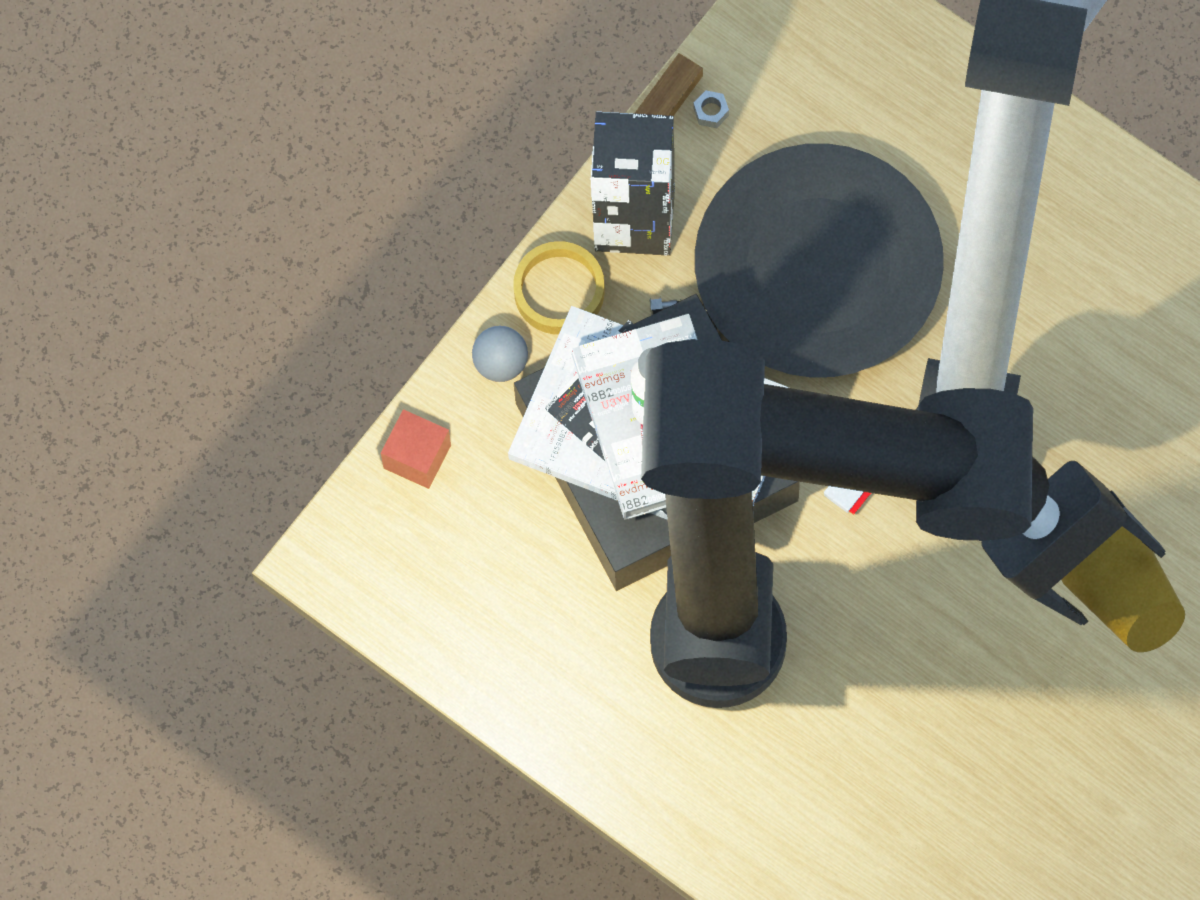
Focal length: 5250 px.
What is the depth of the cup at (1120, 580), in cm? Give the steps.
True size ≈ 10.9 cm
Edge pixels: (1092, 552), (1174, 634)
Apparent size = √((1174 - 1092)² + (634 - 552)²) = 116 px
Depth = focal length × true size / apparent size = 5250 × 10.9 / 116 = 493.3 cm
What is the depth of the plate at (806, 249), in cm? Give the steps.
True size ≈ 25.1 cm
Edge pixels: (719, 190), (920, 328)
Apparent size = √((920 - 719)² + (328 - 190)²) = 244 px
Depth = focal length × true size / apparent size = 5250 × 25.1 / 244 = 540.1 cm
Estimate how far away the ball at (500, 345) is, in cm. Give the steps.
True size ≈ 5.5 cm
Edge pixels: (500, 326), (500, 381)
Apparent size = 381 - 326 = 55 px
Depth = focal length × true size / apparent size = 5250 × 5.5 / 55 = 525.0 cm
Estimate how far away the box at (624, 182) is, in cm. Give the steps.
True size ≈ 8.1 cm
Edge pixels: (591, 181), (674, 186)
Apparent size = √((674 - 591)² + (186 - 181)²) = 83 px
Depth = focal length × true size / apparent size = 5250 × 8.1 / 83 = 512.3 cm
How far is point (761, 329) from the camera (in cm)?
530.8
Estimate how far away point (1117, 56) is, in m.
6.261
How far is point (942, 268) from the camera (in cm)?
531.4
